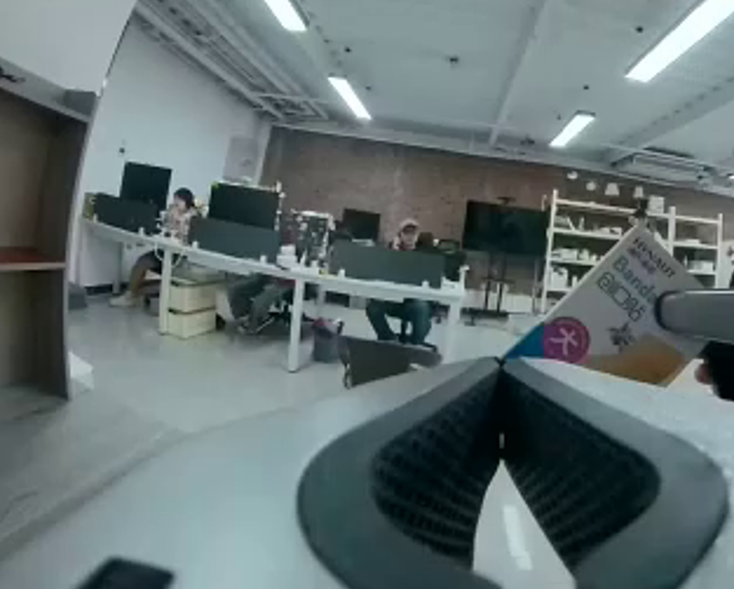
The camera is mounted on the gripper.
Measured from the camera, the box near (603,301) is 18 centimetres away.
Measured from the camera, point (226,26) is 283 centimetres away.
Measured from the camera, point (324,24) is 266 centimetres away.
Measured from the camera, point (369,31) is 263 centimetres away.
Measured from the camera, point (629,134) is 344 centimetres away.
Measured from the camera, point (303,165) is 514 centimetres away.
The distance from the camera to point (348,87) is 331 centimetres.
